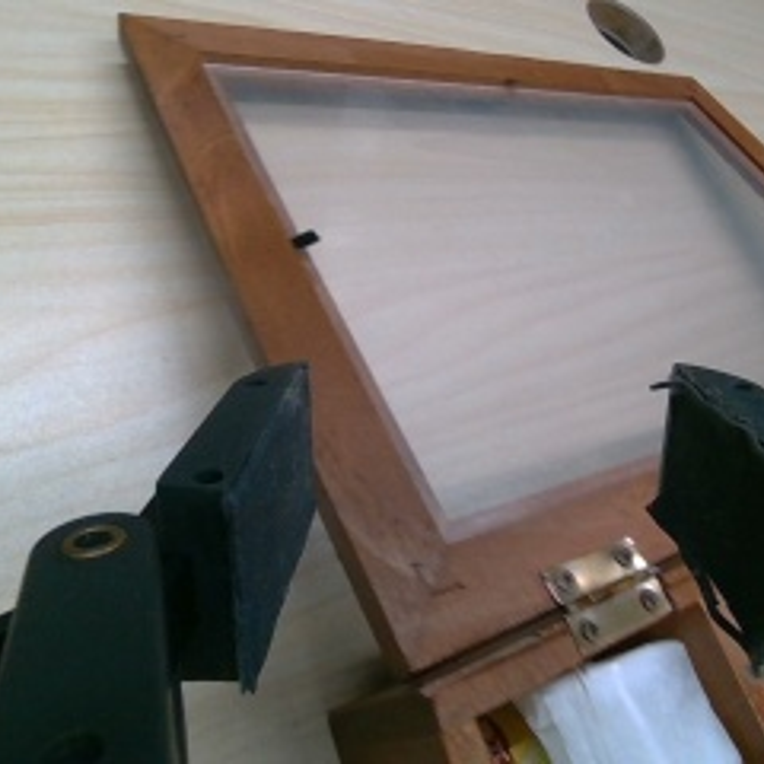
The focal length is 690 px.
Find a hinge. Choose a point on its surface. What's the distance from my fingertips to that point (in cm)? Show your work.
Where the fingertips would meet: pixel (492, 428), depth ≈ 11.4 cm
Hinge: pixel (603, 584), depth ≈ 13.0 cm
Forward = object depth − fingertip depth = 13.0 − 11.4 = 1.6 cm
Right of the fingertips ≈ 2.2 cm
Down from the fingertips ≈ 3.0 cm
Straight-line distance = √(forward² + right² + down²) = √(1.6² + 2.2² + 3.0²) = 4.0 cm
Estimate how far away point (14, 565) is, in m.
0.134
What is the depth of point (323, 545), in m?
0.162
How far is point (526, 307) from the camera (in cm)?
23.0
